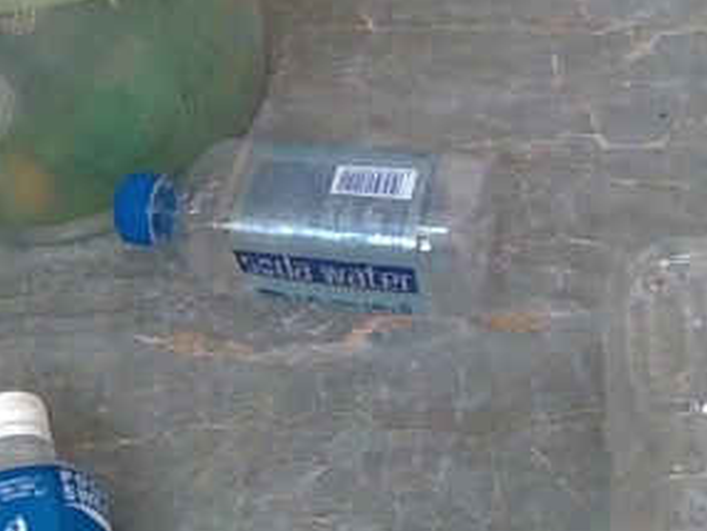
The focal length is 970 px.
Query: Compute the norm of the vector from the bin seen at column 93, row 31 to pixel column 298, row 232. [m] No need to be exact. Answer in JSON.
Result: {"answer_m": 0.11}
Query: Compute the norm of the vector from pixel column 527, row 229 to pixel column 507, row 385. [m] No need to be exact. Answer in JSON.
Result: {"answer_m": 0.08}
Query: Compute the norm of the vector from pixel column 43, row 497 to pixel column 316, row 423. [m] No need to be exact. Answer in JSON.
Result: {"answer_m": 0.11}
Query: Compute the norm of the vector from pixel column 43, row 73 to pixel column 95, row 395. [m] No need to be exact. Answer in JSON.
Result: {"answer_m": 0.14}
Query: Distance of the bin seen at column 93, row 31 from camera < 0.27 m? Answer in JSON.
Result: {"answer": false}
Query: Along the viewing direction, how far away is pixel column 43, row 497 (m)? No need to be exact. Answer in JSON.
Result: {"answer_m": 0.33}
